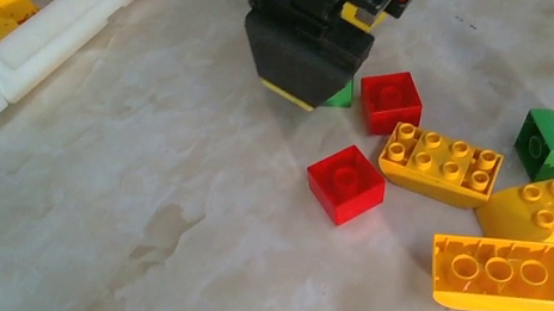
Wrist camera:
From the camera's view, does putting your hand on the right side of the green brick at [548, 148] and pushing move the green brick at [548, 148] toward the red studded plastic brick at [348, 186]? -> yes
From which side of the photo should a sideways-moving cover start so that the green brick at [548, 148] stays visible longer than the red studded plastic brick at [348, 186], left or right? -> left
